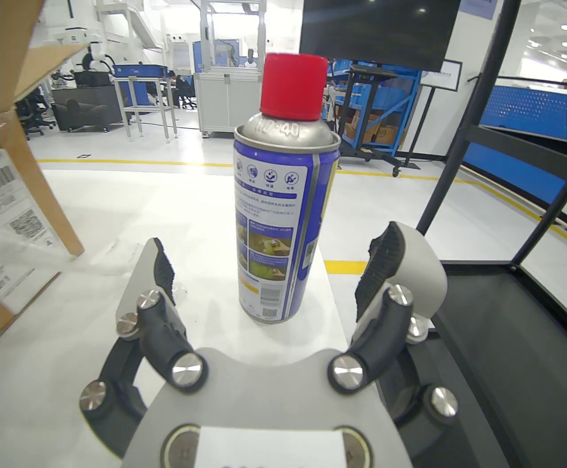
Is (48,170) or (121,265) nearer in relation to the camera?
(121,265)

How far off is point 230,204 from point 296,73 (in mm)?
270

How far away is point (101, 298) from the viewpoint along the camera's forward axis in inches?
7.82

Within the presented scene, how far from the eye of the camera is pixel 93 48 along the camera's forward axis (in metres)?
3.213

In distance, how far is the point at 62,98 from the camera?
10.803 feet

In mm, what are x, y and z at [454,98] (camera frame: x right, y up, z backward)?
(3214, 2306, -3462)

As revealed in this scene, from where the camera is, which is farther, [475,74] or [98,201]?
[475,74]

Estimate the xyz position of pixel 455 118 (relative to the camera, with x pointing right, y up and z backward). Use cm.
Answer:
(336.0, 202.8, -363.9)

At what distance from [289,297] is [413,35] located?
3.852m

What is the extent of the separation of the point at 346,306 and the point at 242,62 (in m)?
5.201

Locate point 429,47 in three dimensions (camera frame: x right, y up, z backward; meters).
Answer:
(2.029, 2.365, -2.509)

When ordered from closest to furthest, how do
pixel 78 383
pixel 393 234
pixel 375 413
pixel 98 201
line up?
pixel 375 413 → pixel 393 234 → pixel 78 383 → pixel 98 201

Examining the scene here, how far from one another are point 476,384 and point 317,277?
398 mm

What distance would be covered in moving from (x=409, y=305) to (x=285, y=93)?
0.347 feet

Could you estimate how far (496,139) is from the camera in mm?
311

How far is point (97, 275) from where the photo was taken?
0.723 feet

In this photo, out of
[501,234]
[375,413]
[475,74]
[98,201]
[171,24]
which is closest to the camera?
[375,413]

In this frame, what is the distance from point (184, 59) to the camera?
4761 millimetres

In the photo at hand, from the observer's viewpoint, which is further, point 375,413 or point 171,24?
point 171,24

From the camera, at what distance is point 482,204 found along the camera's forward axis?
176.8 cm

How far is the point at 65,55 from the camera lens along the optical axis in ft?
0.608

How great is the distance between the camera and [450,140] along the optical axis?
385.2 centimetres

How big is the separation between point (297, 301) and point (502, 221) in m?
2.261
